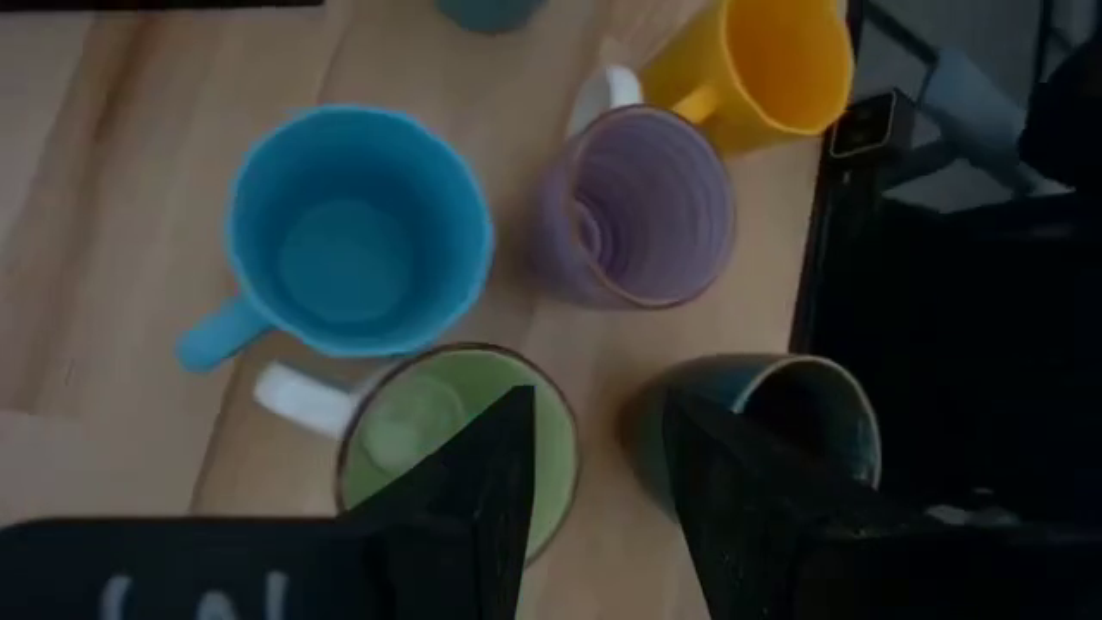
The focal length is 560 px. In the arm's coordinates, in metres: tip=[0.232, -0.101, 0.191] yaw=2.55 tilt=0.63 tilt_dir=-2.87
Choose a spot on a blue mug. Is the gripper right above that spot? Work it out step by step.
Blue mug: pixel (362, 226)
Going straight down, the gripper lands at: (413, 391)
Error right in the image ≈ -0.029 m
Error up in the image ≈ 0.081 m
Image right, in the arm's axes = (cos(yaw), sin(yaw)) = (cos(2.55), sin(2.55)) = (-0.830, 0.558)
Image up, in the arm's axes = (-sin(yaw), cos(yaw)) = (-0.558, -0.830)
Move = error right × image right + error up × image up = -0.029 × (-0.830, 0.558) + 0.081 × (-0.558, -0.830) = (-0.021, -0.083) m
Target = tip + move = (0.232, -0.101) + (-0.021, -0.083) = (0.211, -0.184) m
Distance to move = √((-0.021)² + (-0.083)²) = 0.086 m
Lined up (within 0.02 m)? 0.086 ≥ 0.02, so no
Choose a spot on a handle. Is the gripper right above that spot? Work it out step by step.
Handle: pixel (228, 328)
Going straight down, the gripper lands at: (413, 391)
Error right in the image ≈ -0.076 m
Error up in the image ≈ 0.022 m
Image right, in the arm's axes = (cos(yaw), sin(yaw)) = (cos(2.55), sin(2.55)) = (-0.830, 0.558)
Image up, in the arm's axes = (-sin(yaw), cos(yaw)) = (-0.558, -0.830)
Move = error right × image right + error up × image up = -0.076 × (-0.830, 0.558) + 0.022 × (-0.558, -0.830) = (0.051, -0.061) m
Target = tip + move = (0.232, -0.101) + (0.051, -0.061) = (0.283, -0.162) m
Distance to move = √(0.051² + (-0.061)²) = 0.080 m
Lined up (within 0.02 m)? 0.080 ≥ 0.02, so no
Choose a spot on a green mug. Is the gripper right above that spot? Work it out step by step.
Green mug: pixel (794, 393)
Going straight down, the gripper lands at: (413, 391)
Error right in the image ≈ 0.188 m
Error up in the image ≈ -0.002 m
Image right, in the arm's axes = (cos(yaw), sin(yaw)) = (cos(2.55), sin(2.55)) = (-0.830, 0.558)
Image up, in the arm's axes = (-sin(yaw), cos(yaw)) = (-0.558, -0.830)
Move = error right × image right + error up × image up = 0.188 × (-0.830, 0.558) + (-0.002) × (-0.558, -0.830) = (-0.155, 0.107) m
Target = tip + move = (0.232, -0.101) + (-0.155, 0.107) = (0.077, 0.006) m
Distance to move = √((-0.155)² + 0.107²) = 0.188 m
Lined up (within 0.02 m)? 0.188 ≥ 0.02, so no
